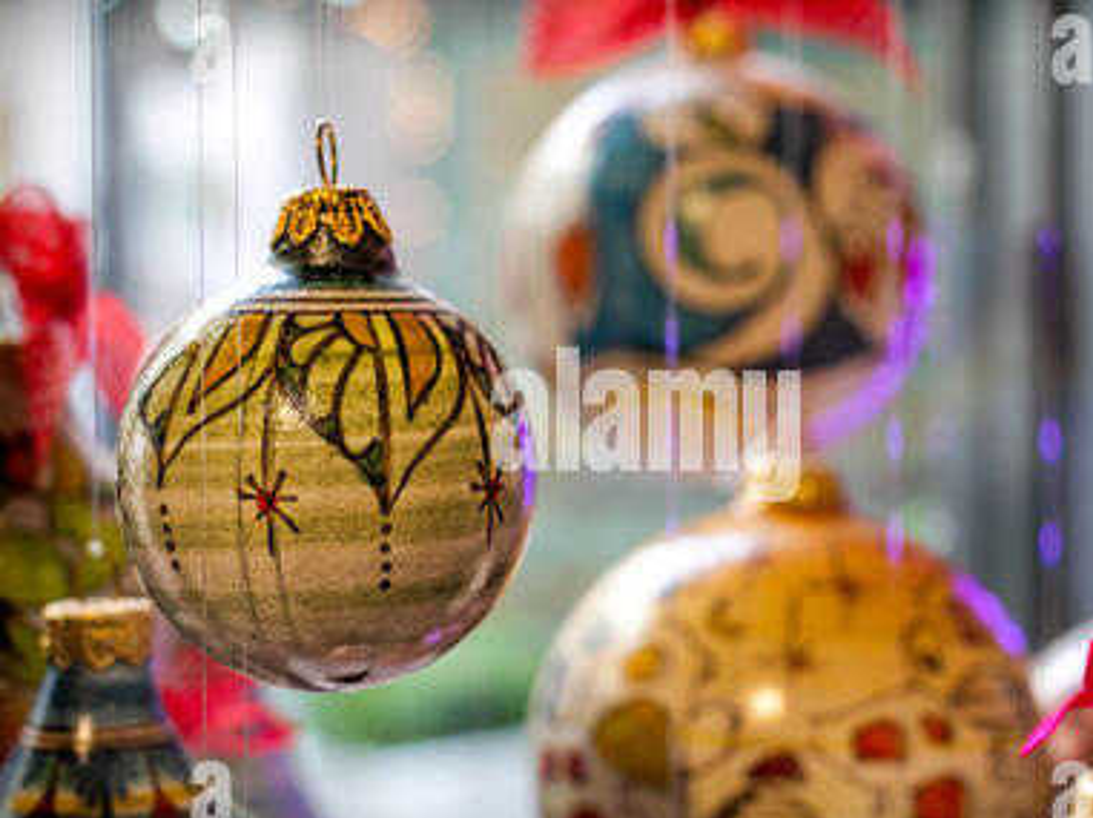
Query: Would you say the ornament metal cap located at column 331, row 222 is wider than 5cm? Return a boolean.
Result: False
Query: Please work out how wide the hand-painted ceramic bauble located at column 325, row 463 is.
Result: Best guess: 8.0cm.
